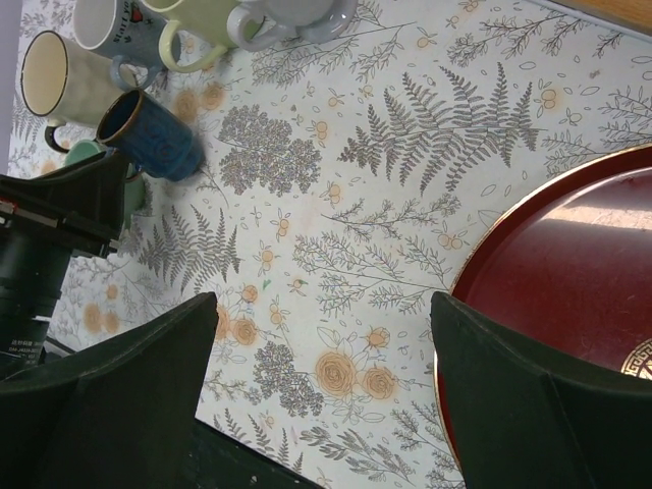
(1) Sweeping right in the camera image, does the gripper travel toward or away from the handle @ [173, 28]?
Solution: away from
(2) Cropping away the upper part of the picture bit by bit, which of the blue mug @ [137, 126] or the handle is the last to remain?
Solution: the blue mug
(3) If the photo is rotated 90 degrees clockwise, which ends up farther left: the yellow mug @ [202, 17] or the blue mug @ [137, 126]?
Solution: the blue mug
(4) Viewing the camera frame correctly, on which side of the gripper is the blue mug @ [137, 126], right or left?
Solution: left
(5) If you were moving the handle instead, would you move it left or right, as the camera sees it, to put it dead centre?
Solution: right
